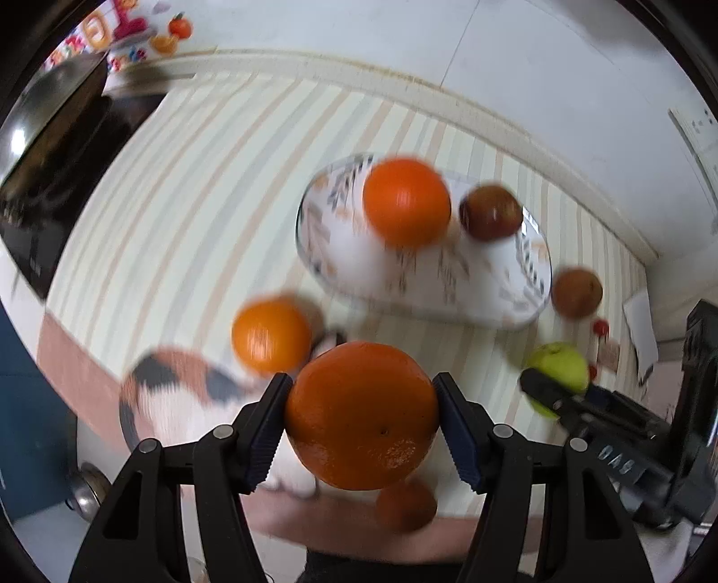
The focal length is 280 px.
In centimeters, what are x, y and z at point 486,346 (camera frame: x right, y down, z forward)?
(13.0, 4.4, 26.2)

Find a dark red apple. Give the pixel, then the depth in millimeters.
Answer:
(491, 211), 226 millimeters

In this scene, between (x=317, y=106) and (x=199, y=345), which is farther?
(x=317, y=106)

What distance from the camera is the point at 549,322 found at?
279 millimetres

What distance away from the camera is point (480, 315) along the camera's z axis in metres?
0.244

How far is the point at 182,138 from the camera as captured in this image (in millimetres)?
268

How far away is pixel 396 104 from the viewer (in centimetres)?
31.7

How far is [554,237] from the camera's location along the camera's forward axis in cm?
30.7

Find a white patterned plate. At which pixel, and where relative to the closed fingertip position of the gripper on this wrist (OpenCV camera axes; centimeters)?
(354,265), offset (-0.6, -7.1, 12.1)

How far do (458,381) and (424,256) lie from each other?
128 mm

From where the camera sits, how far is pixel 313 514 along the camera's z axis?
0.207 metres

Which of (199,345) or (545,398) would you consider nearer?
(545,398)

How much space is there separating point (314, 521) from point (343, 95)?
520 millimetres

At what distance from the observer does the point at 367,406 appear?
3.40 inches

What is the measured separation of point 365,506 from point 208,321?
9.18 inches

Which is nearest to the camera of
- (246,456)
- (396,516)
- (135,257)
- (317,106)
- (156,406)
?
(246,456)

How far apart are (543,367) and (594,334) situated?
251mm

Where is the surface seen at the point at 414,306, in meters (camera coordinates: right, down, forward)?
(0.047, 0.001, 0.238)

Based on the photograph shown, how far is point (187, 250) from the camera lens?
9.55 inches

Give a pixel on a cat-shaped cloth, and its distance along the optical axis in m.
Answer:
(179, 395), 0.214 m
